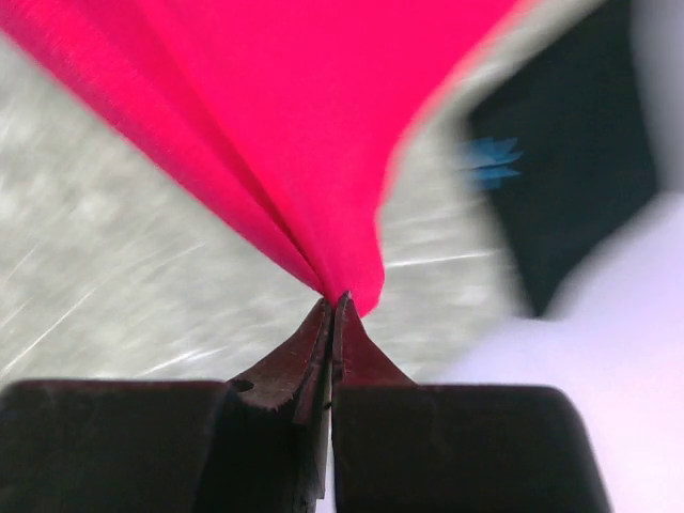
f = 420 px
Give me the depth of the spot at pixel 60,172. In mm, please. -> 254
Is the spot at pixel 216,331 at less than 500 millimetres from the camera? Answer yes or no. -> Yes
Seen from the camera, which is farther off, the spot at pixel 397,284 or the spot at pixel 205,351? -> spot at pixel 397,284
What's the camera depth reading for the spot at pixel 521,19 (mm)? -> 343
